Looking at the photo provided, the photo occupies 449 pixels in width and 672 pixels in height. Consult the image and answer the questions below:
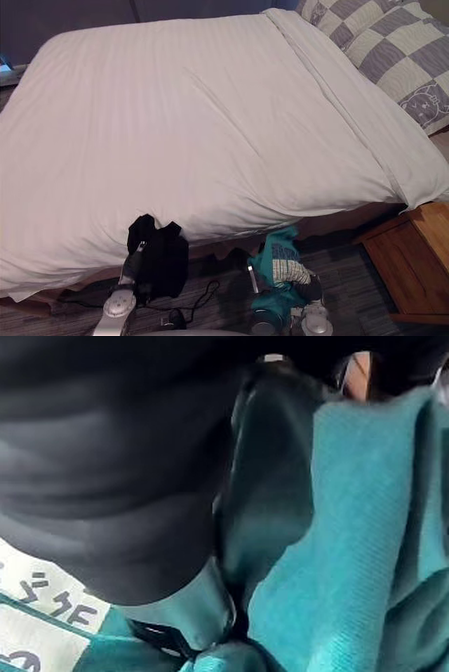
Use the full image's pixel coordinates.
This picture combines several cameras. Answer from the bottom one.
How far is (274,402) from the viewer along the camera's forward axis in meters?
0.076

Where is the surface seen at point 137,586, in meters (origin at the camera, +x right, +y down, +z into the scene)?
(-0.016, 0.015, 0.073)

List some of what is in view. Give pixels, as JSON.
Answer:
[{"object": "teal printed garment", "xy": [401, 636]}]

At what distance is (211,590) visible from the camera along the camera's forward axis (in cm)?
8.2

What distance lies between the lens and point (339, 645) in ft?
0.220

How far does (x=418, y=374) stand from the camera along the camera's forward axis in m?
0.075

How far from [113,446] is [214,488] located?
0.020m

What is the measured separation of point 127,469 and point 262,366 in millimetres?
31

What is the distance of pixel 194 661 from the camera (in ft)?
0.291

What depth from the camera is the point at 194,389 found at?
0.053 metres

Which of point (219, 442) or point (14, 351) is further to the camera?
point (219, 442)

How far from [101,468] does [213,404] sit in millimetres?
17

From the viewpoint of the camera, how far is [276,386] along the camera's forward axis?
0.244ft

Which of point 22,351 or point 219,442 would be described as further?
point 219,442

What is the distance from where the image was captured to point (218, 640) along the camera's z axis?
0.087m

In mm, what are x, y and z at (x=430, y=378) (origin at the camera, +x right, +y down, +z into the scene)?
(41, -24, 82)
